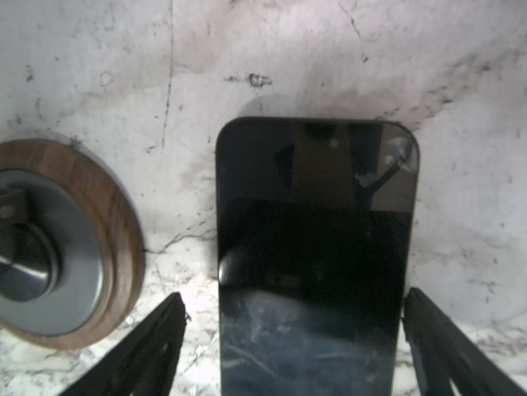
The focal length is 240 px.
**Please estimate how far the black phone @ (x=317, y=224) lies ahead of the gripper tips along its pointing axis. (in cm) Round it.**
1cm

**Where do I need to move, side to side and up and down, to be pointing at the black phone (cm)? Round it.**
1cm to the right, 3cm up

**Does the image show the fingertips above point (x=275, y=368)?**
yes

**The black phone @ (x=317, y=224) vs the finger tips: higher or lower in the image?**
higher

